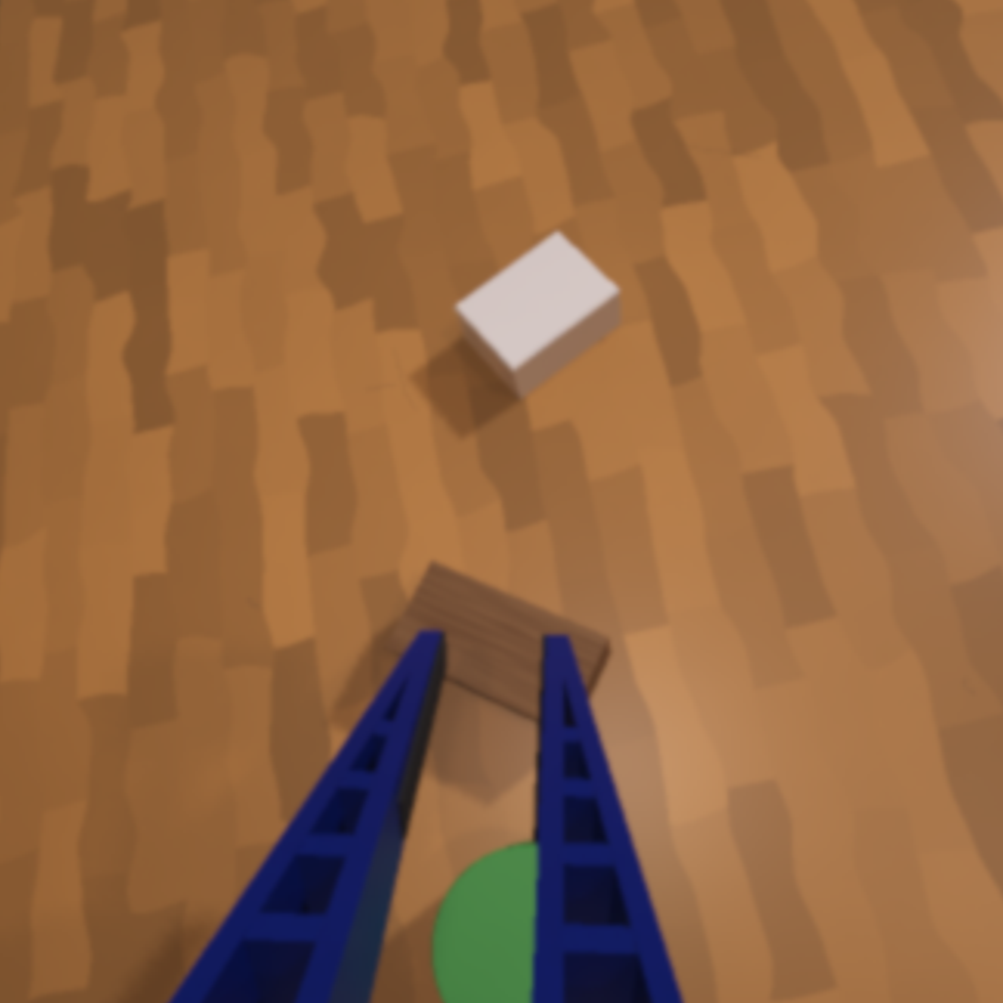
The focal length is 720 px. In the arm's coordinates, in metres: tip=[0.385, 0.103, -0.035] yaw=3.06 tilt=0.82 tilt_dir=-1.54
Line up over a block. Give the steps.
Block: pixel (493, 639)
Where the gripper would land if it went straight down: (528, 685)
Error right in the image ≈ -0.009 m
Error up in the image ≈ 0.011 m
Image right, in the arm's axes = (cos(yaw), sin(yaw)) = (cos(3.06), sin(3.06)) = (-0.997, 0.082)
Image up, in the arm's axes = (-sin(yaw), cos(yaw)) = (-0.082, -0.997)
Move = error right × image right + error up × image up = -0.009 × (-0.997, 0.082) + 0.011 × (-0.082, -0.997) = (0.008, -0.012) m
Goal = tip + move = (0.385, 0.103) + (0.008, -0.012) = (0.393, 0.091) m
Length of the move = √(0.008² + (-0.012)²) = 0.014 m
Lined up before moving (within 0.02 m)? 0.014 < 0.02, so yes
